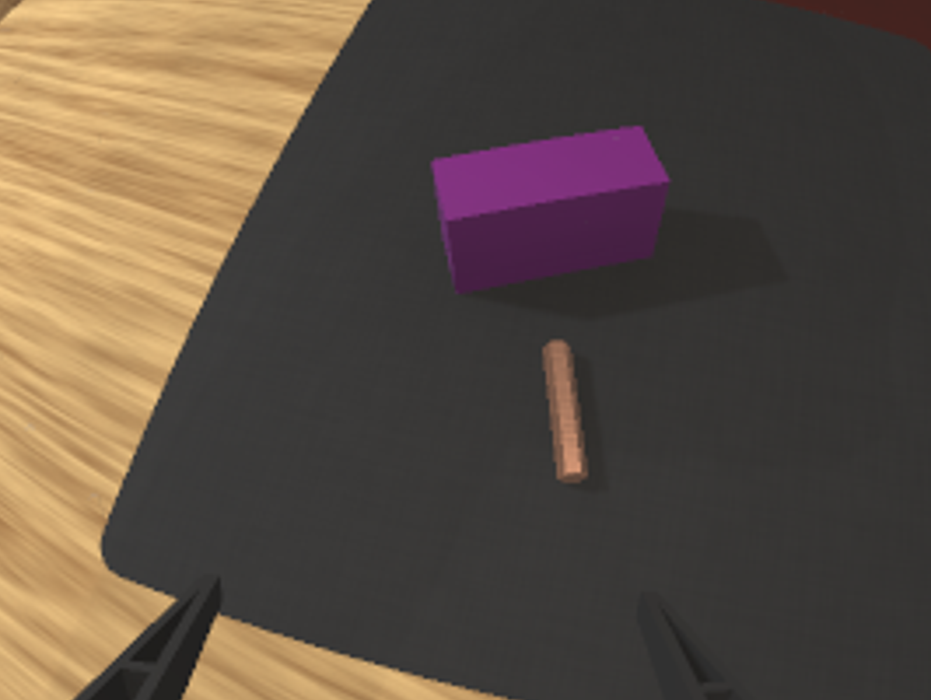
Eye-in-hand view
Please report the distance between the lens and the driver bit seen at column 565, row 414. Round it.
It's 0.20 m away.
How much must you move, and which ways, to put your fingers on the block seen at column 551, row 208? Round it.
About 0.03 m to the right, 0.06 m up and 0.09 m forward.
How far above or below the gripper's pointing line is the driver bit seen at column 565, row 414 in the wrist camera image? Round it.
It's 0.01 m up.
How far to the left or right of where the gripper is pointing is the driver bit seen at column 565, row 414? Round it.
0.04 m to the right to line up with the driver bit seen at column 565, row 414.
Compute the distance along the gripper's forward axis from the finger tips to the surface at column 26, row 369. Round it.
0.11 m along the approach axis.
Work out how far left or right the surface at column 26, row 369 is from the claw. Round it.
Around 0.15 m to the left.
